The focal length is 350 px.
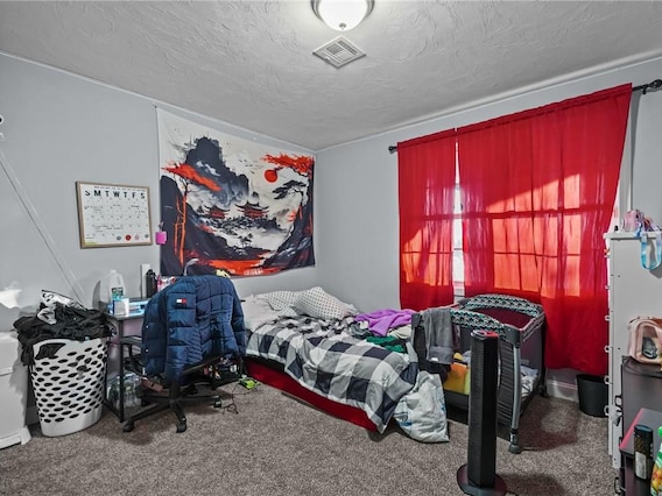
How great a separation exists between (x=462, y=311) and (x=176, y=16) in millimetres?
2572

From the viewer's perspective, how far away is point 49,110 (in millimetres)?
2553

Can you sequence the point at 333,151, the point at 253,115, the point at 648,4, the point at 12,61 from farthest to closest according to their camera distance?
1. the point at 333,151
2. the point at 253,115
3. the point at 12,61
4. the point at 648,4

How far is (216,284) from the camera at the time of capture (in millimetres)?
2419

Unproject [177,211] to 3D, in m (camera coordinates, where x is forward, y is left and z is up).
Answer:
(3.25, 1.42, 0.34)

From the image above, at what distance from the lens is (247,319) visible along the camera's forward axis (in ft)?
11.0

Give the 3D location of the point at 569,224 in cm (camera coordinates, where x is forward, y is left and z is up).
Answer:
(266, -183, 18)

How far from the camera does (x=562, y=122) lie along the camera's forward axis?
270 centimetres

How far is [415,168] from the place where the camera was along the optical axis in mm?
3571

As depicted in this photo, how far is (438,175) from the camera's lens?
3383 millimetres

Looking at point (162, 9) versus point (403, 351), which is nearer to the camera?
point (162, 9)

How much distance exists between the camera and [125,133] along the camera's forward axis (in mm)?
2925

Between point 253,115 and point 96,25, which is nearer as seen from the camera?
point 96,25

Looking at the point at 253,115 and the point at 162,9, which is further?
the point at 253,115

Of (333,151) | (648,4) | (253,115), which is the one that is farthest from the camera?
(333,151)

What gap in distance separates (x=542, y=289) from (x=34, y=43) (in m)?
3.99

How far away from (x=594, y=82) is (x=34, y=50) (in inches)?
157

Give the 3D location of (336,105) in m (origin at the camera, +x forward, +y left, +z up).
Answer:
(3.19, -0.05, 1.31)

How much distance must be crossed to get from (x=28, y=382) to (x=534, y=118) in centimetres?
420

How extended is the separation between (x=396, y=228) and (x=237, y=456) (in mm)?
2622

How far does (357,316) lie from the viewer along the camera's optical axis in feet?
11.9

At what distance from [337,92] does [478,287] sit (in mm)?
2104

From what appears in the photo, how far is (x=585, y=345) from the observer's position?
2.56 meters
